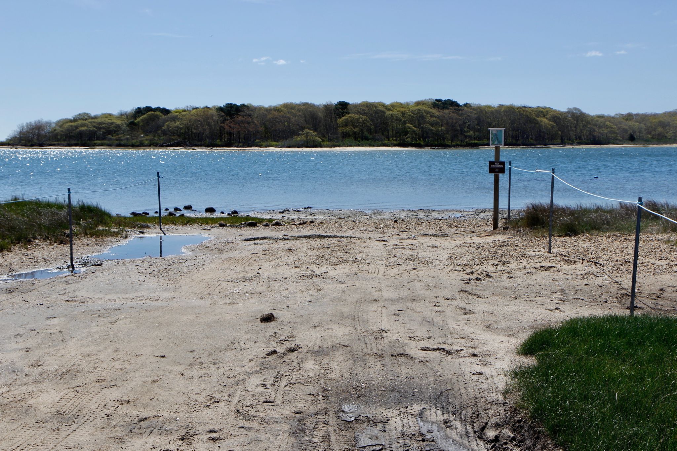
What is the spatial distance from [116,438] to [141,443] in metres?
0.22

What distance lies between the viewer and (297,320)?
7.16 m

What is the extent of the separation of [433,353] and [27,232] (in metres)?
11.3

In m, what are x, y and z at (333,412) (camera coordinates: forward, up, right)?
(4.66, -1.57, -0.05)

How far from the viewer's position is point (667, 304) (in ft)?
24.4

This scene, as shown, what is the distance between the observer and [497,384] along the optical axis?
4984mm

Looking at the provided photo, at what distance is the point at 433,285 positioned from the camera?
884cm

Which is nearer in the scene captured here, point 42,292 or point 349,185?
point 42,292

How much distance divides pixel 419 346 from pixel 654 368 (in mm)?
2263

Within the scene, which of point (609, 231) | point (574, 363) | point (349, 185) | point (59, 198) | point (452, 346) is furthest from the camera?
point (349, 185)

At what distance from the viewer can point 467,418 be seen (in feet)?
14.9

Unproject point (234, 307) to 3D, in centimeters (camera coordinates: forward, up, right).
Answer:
(788, -116, -147)

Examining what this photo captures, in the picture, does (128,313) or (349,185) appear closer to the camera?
(128,313)

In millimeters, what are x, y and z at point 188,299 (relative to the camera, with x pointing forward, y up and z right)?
(8383, -1118, -2249)

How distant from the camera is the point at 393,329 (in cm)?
668

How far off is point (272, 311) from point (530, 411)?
158 inches

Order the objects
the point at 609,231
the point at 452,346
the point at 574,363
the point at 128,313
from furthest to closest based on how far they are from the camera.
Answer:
the point at 609,231 > the point at 128,313 > the point at 452,346 > the point at 574,363

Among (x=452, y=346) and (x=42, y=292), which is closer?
(x=452, y=346)

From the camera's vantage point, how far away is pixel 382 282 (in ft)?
30.1

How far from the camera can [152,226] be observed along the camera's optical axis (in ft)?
58.4

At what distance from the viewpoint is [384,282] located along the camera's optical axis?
30.0 feet

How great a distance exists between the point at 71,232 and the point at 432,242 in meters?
8.00

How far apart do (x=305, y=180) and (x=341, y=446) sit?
42.1 m
